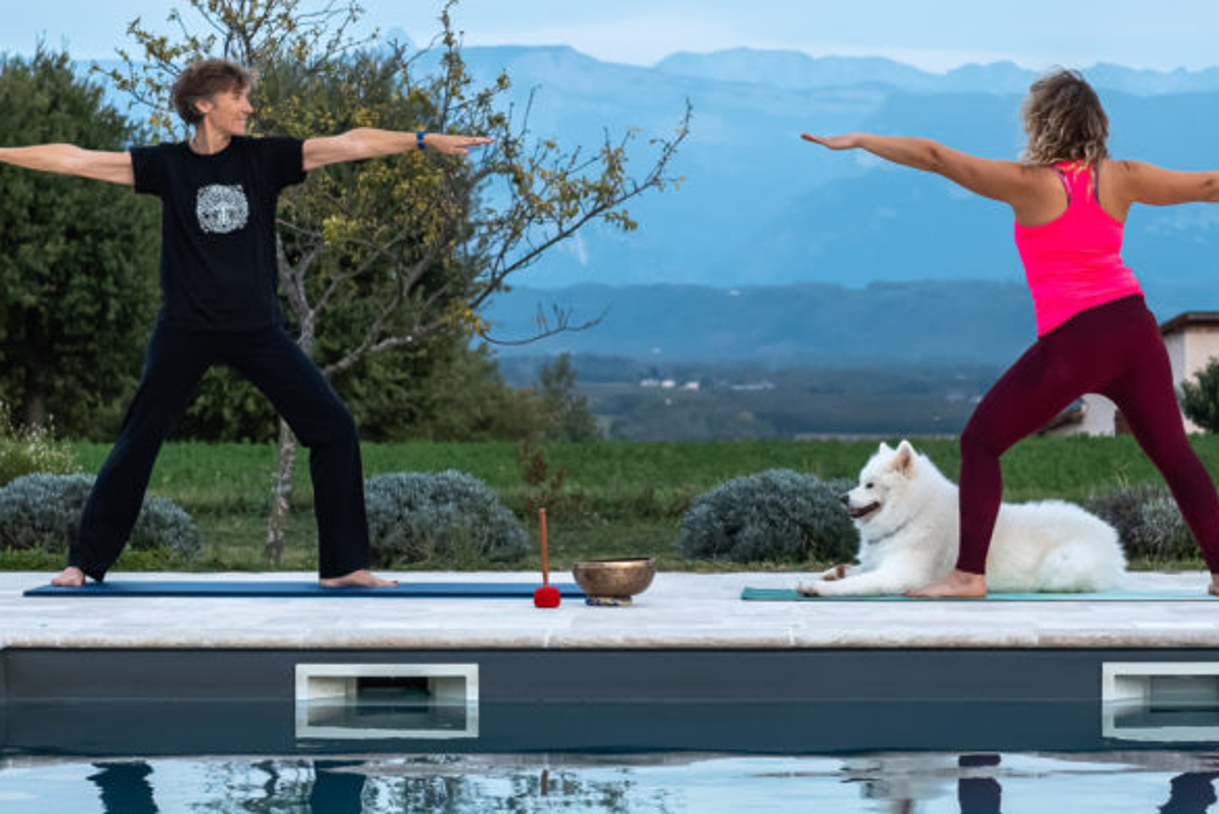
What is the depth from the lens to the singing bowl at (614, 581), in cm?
1066.4
